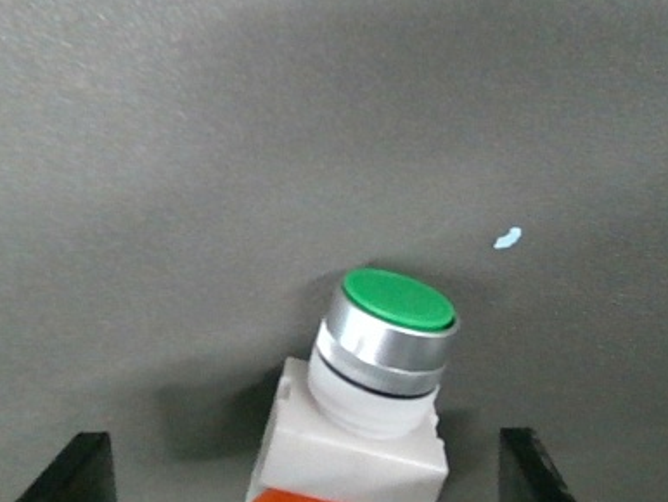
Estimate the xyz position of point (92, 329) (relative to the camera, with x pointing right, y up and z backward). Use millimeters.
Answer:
(-57, -18, -159)

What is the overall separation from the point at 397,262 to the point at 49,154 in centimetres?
8.0

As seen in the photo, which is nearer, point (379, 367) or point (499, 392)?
point (379, 367)

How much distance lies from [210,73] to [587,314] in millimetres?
101

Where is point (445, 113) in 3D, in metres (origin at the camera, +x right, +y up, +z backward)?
(0.024, 0.029, -0.141)

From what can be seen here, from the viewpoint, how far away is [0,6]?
135mm

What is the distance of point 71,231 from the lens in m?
0.151

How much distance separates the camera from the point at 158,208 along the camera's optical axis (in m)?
0.149

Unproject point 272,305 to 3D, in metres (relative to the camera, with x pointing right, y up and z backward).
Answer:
(-0.014, -0.013, -0.157)

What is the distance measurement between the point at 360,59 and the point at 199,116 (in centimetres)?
3.6

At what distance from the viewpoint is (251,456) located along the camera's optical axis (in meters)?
0.171

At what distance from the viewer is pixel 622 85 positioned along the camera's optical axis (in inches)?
5.45

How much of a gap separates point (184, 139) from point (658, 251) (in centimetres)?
10.9

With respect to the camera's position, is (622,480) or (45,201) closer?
(45,201)

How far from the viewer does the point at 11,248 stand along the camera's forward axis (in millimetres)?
153

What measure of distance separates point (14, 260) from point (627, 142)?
0.456 ft

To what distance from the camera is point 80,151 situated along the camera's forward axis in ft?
0.476

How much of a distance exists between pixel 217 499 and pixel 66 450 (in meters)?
0.048

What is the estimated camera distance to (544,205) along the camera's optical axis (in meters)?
0.148

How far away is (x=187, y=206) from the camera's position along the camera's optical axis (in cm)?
14.9

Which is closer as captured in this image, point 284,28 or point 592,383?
point 284,28
